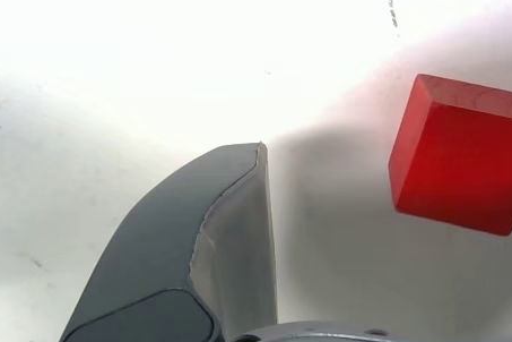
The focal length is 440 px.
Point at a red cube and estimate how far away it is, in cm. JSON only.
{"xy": [471, 154], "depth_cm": 13.9}
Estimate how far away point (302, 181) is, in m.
0.199
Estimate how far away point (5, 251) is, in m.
0.256
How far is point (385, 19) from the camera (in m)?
0.163
